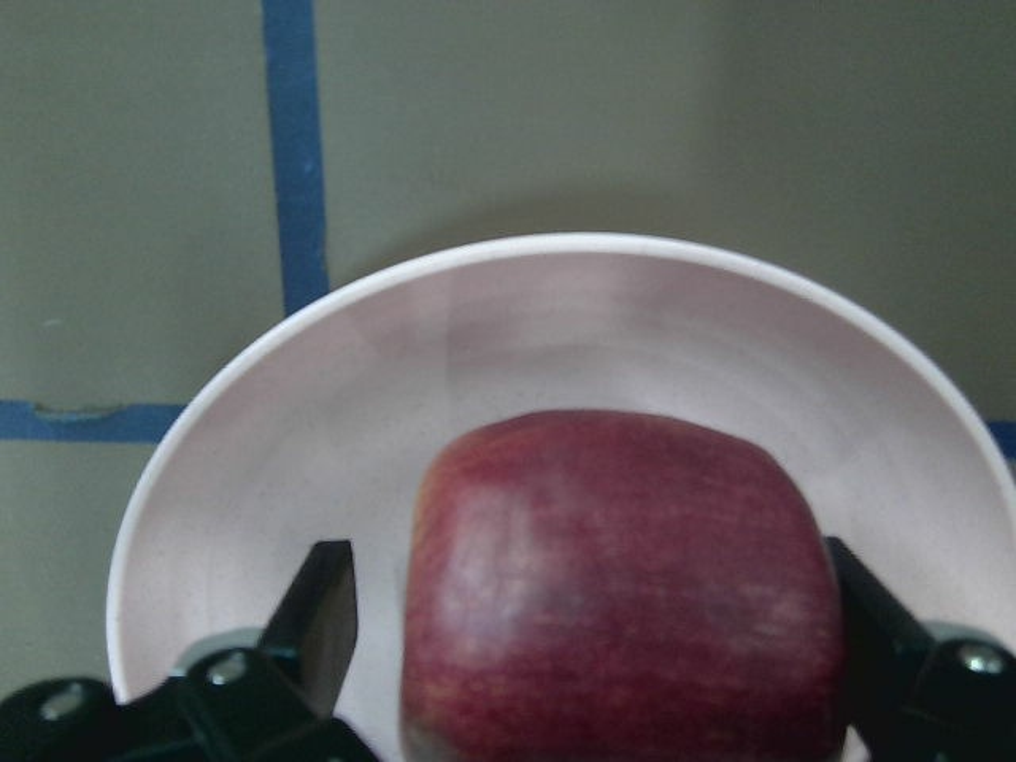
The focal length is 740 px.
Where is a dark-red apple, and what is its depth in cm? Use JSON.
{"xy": [623, 596], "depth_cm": 9.8}
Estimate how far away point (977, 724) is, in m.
0.086
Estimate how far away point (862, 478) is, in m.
0.162
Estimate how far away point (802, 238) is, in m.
0.154
